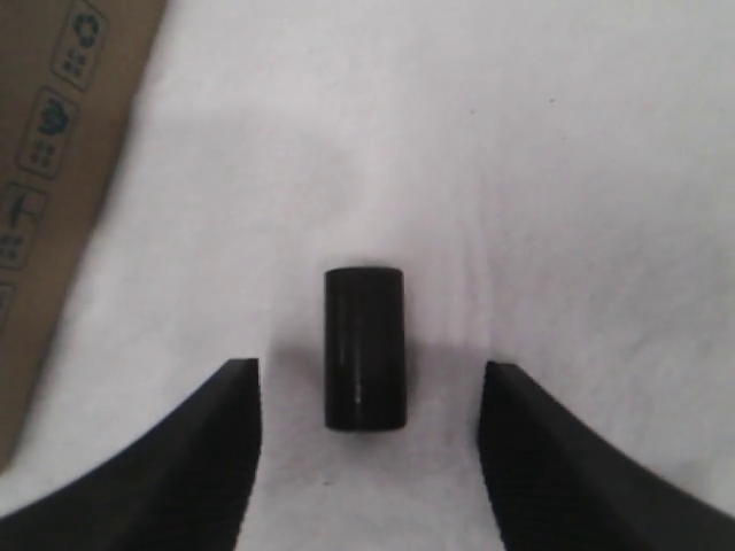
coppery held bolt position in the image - Coppery held bolt not found
